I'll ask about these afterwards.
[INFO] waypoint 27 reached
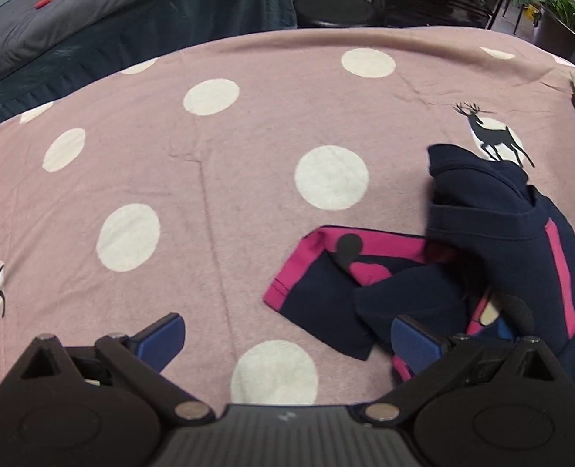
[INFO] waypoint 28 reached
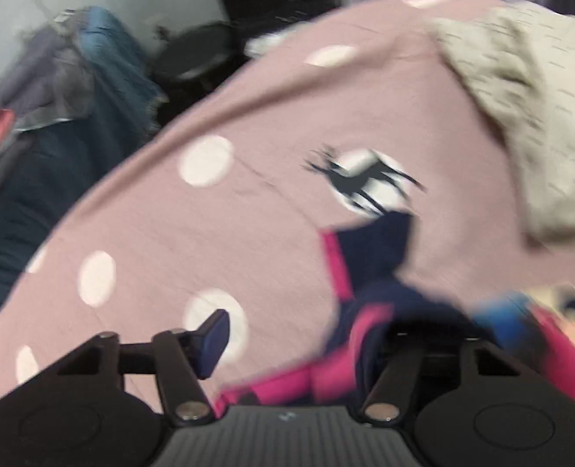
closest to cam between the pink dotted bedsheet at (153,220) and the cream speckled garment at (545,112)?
The cream speckled garment is in front.
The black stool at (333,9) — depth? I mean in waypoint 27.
Its depth is about 89.4 cm.
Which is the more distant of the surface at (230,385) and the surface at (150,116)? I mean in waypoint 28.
The surface at (150,116) is the more distant one.
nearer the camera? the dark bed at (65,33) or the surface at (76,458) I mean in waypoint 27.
The surface at (76,458).
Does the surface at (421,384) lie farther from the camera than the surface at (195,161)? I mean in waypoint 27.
Nope.
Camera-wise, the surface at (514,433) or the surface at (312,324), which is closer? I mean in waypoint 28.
The surface at (514,433) is nearer.
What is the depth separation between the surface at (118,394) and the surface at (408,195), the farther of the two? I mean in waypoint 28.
22.3 cm more distance.
